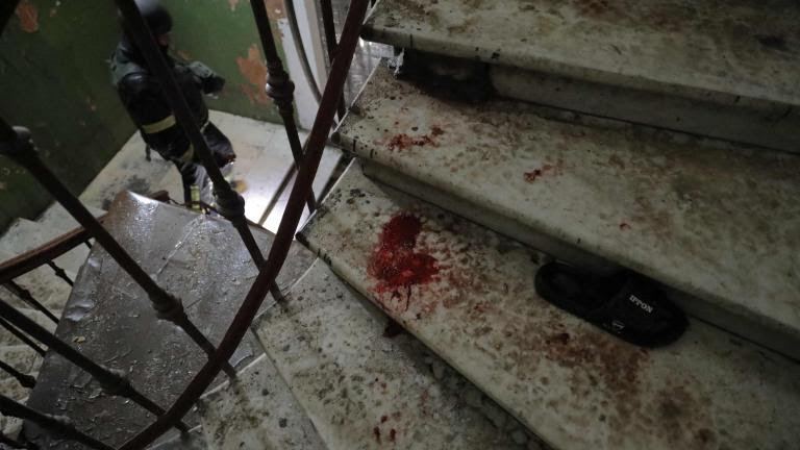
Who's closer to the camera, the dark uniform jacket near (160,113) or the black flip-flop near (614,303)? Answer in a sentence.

Of the two, the dark uniform jacket near (160,113) and the black flip-flop near (614,303), the one nearest the camera is the black flip-flop.

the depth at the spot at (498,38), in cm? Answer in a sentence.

Relative to the camera, the spot at (498,38) sits at a depth of 95.7 centimetres.

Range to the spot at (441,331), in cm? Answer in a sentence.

The distance between the lens and the spot at (441,331) is 92.6 centimetres.

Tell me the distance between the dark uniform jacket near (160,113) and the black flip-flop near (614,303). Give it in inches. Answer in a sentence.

The distance from the dark uniform jacket near (160,113) to the black flip-flop near (614,303) is 75.3 inches.

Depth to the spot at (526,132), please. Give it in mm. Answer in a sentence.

The distance between the lens and the spot at (526,132) is 1000 millimetres.

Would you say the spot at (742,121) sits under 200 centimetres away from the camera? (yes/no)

yes

